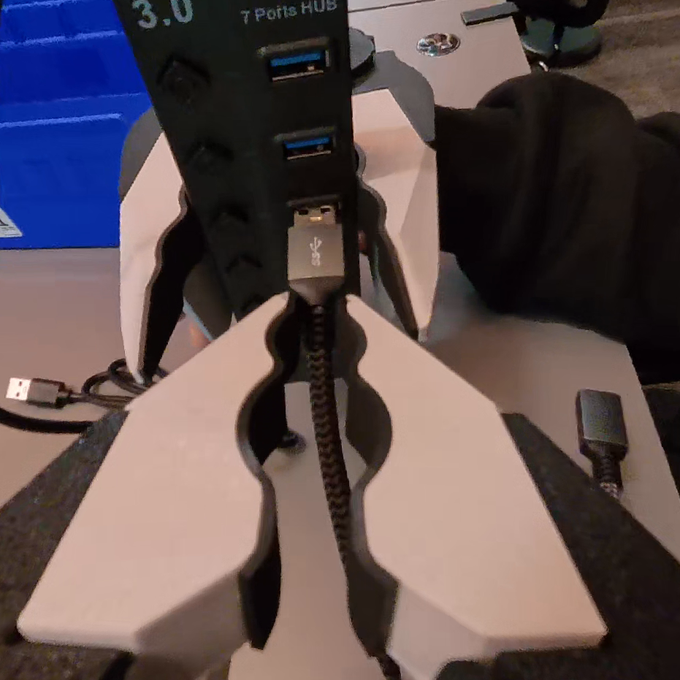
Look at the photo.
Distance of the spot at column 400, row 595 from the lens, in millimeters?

About 68mm

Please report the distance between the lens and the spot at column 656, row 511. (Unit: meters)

About 0.253m

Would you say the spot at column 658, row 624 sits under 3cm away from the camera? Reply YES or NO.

NO

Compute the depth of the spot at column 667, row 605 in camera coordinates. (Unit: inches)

About 2.7in

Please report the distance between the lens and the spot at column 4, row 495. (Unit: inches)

About 11.5in

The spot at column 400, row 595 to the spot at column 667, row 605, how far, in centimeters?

About 3.0cm

